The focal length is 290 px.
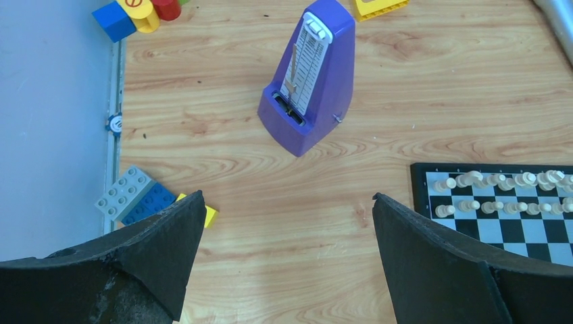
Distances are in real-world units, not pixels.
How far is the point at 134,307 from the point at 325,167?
13.62 inches

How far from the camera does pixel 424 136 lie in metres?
0.436

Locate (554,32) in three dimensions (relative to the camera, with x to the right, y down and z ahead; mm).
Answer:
(455, -229, 502)

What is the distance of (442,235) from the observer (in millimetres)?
92

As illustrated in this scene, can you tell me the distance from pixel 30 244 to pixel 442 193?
47.9 centimetres

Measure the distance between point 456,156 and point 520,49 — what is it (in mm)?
240

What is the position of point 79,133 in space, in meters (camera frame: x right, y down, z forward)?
(-0.271, -0.040, 0.370)

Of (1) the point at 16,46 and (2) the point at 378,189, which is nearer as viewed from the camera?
(1) the point at 16,46

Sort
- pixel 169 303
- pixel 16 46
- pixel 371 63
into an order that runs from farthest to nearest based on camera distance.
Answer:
pixel 371 63 > pixel 16 46 > pixel 169 303

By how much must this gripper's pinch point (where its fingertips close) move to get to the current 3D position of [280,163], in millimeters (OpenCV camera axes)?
(-14, -19, 261)

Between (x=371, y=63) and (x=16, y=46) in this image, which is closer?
(x=16, y=46)

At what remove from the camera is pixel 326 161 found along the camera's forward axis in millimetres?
415

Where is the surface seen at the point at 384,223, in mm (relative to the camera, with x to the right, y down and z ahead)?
(42, 26, 131)

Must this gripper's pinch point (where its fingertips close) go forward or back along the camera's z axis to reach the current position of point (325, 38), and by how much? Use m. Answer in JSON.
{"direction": "forward", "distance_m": 0.095}

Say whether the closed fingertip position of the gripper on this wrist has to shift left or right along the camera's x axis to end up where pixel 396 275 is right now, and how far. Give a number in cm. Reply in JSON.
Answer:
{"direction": "right", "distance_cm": 4.3}

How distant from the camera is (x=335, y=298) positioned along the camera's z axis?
370 millimetres

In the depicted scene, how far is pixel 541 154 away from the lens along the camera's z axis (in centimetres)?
44.2

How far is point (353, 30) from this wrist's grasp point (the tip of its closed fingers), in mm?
174

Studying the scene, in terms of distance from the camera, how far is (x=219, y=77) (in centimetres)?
43.6

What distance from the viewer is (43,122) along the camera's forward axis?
0.312 m

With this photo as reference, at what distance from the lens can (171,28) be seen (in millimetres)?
453

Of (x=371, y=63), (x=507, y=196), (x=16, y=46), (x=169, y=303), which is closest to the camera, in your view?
(x=169, y=303)

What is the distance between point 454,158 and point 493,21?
27.1 cm

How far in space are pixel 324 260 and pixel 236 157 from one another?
182mm

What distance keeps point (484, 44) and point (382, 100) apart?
0.216 m

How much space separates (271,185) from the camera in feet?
1.315

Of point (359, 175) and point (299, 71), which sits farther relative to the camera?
point (359, 175)
